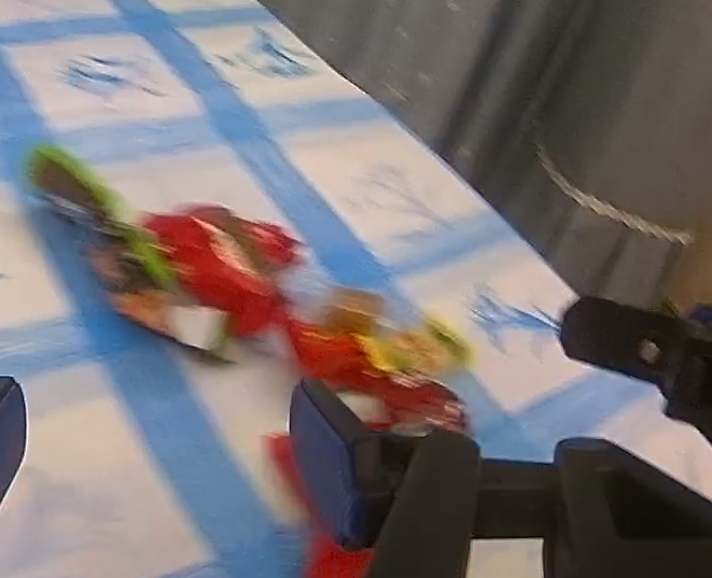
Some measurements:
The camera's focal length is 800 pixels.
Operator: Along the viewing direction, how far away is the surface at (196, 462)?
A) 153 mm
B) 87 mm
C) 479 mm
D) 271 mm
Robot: D
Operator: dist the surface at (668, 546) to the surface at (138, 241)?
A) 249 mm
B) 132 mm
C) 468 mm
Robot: A
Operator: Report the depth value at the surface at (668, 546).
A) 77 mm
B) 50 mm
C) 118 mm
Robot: A
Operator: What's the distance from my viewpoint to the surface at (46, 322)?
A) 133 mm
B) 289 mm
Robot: B
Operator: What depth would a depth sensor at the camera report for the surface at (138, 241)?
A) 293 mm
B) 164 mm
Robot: A
